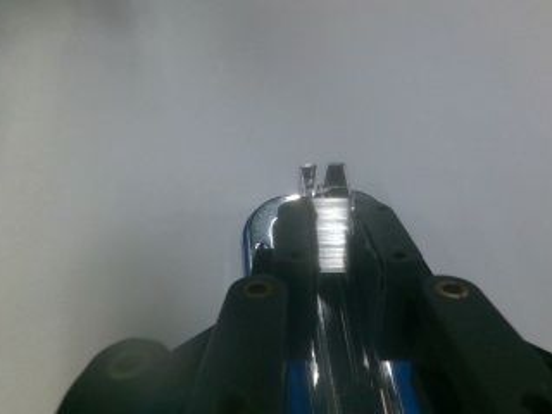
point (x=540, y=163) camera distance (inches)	6.5
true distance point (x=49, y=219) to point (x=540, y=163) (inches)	8.5
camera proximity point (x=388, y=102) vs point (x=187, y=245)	point (x=187, y=245)
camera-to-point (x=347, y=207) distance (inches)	3.8
